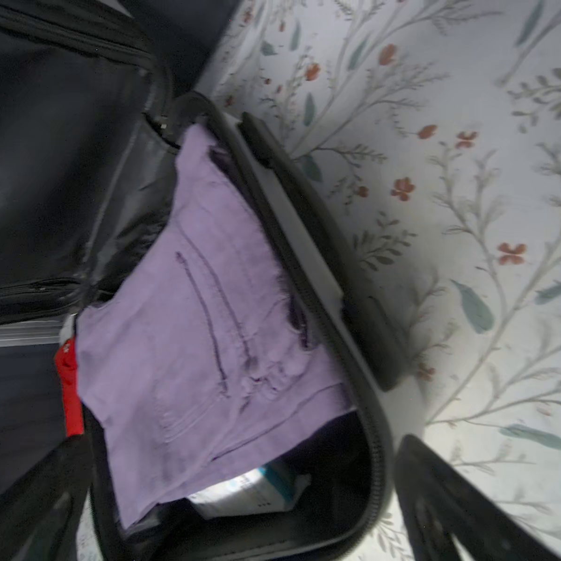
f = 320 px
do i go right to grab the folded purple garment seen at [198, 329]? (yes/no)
no

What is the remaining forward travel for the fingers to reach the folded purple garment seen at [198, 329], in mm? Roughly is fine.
~166 mm

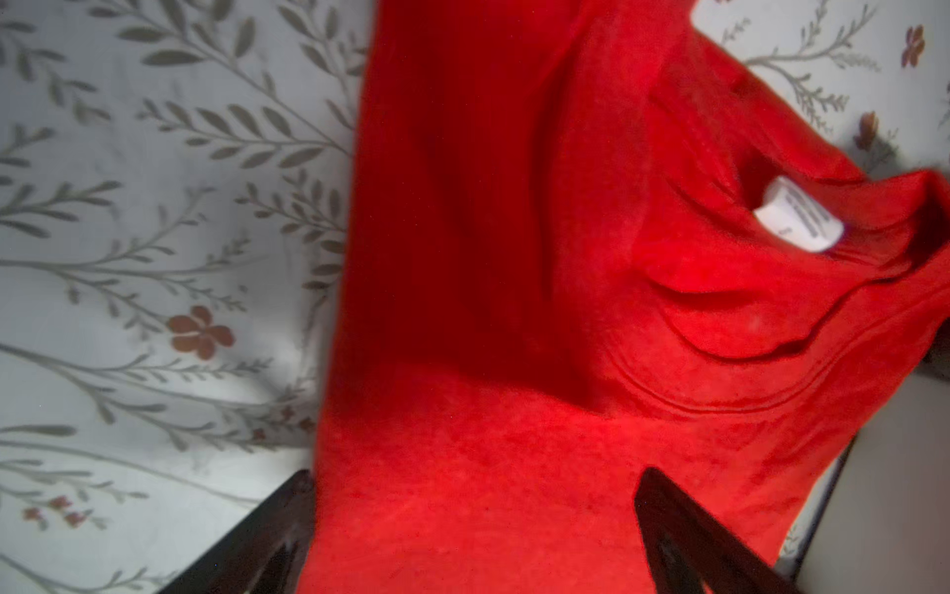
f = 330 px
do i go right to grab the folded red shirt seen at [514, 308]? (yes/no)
yes

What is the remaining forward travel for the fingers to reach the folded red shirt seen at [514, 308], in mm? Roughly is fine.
~26 mm

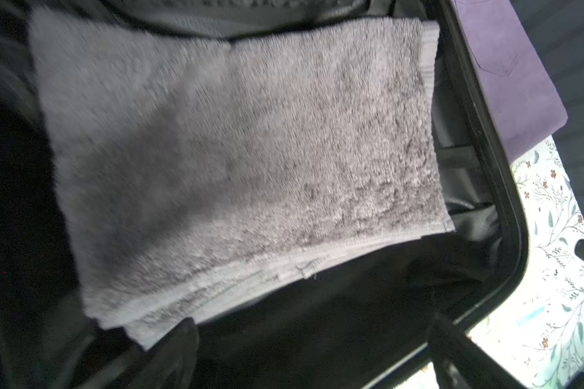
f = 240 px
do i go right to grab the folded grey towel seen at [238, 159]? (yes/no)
no

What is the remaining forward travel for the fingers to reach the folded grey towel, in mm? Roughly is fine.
~125 mm

